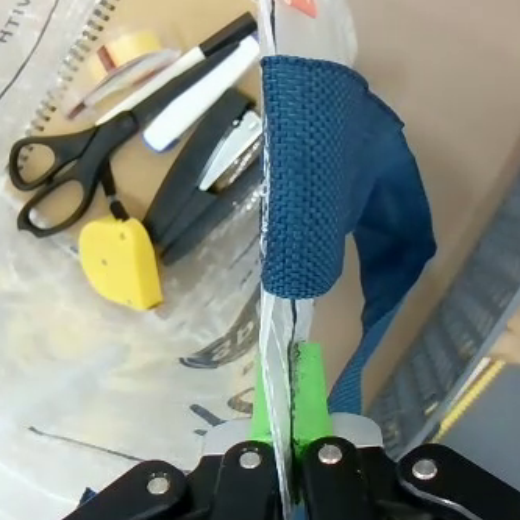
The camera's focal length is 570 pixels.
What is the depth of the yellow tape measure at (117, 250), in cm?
37.6
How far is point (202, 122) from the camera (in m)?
0.343
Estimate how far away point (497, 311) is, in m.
0.253
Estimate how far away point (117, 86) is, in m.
0.383
